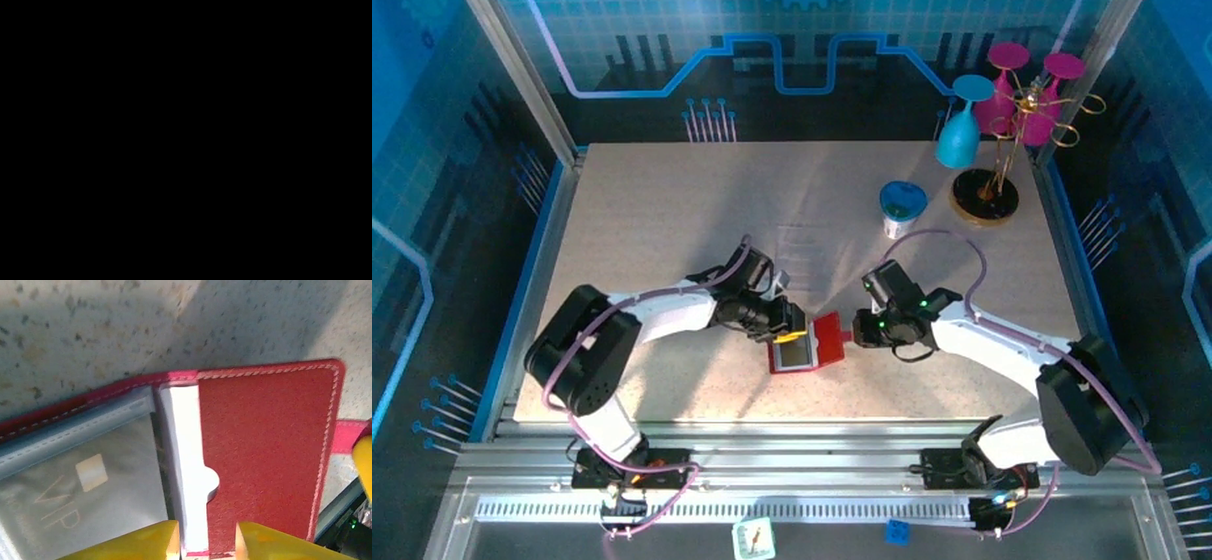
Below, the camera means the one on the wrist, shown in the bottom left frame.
Looking at the credit cards at [68, 490] and the surface at [364, 555], the one further back is the surface at [364, 555].
Looking at the surface at [113, 321] and the surface at [269, 285], the one further back is the surface at [269, 285].
Looking at the surface at [16, 387] and the surface at [159, 343], the one further back is the surface at [159, 343].
Looking at the surface at [38, 389] and the surface at [223, 543], the one further back is the surface at [223, 543].
A straight line from the credit cards at [68, 490] to the surface at [113, 321] would be 5.4 centimetres long.
The direct distance between the surface at [159, 343] and the surface at [38, 389] works out to 4.4 centimetres.
